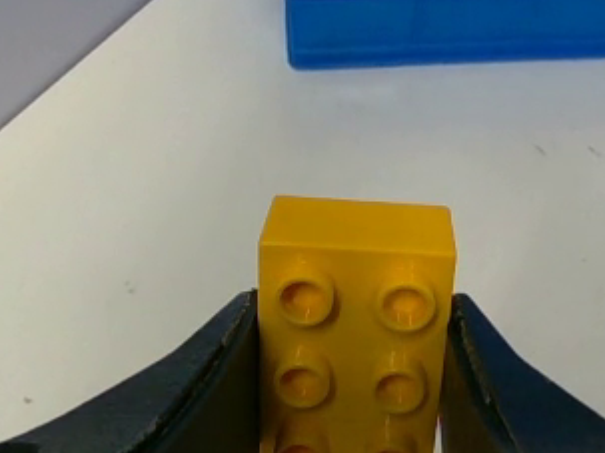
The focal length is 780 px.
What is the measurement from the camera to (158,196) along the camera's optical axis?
0.504 meters

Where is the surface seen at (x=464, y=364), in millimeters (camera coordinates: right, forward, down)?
(22, 105, 19)

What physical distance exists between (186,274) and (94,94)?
15.1cm

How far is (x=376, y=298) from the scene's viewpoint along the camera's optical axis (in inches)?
4.84

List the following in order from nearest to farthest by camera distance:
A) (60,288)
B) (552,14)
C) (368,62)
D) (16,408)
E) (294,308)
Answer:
(294,308) → (16,408) → (60,288) → (552,14) → (368,62)

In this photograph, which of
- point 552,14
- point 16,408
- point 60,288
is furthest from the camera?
point 552,14

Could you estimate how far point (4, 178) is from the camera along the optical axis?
1.683 feet

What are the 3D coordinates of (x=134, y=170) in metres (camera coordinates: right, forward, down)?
(-0.106, 0.514, -0.036)

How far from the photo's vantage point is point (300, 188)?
50.5 cm

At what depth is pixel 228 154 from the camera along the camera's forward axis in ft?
1.699

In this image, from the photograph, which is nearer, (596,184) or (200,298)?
(200,298)

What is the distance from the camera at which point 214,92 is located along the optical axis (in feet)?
1.778

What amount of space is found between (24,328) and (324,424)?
0.369 m

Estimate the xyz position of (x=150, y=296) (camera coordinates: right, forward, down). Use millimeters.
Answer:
(-88, 472, 41)

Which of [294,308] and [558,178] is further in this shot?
[558,178]

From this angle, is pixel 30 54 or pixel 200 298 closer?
pixel 200 298

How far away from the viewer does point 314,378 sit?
131mm

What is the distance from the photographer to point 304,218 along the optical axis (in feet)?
0.426

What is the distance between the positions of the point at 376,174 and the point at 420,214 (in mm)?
379

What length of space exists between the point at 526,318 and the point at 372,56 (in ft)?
0.689

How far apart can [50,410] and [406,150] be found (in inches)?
10.46

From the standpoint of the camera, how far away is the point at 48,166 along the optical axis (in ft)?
1.694

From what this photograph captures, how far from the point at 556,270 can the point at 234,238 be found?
0.200 meters
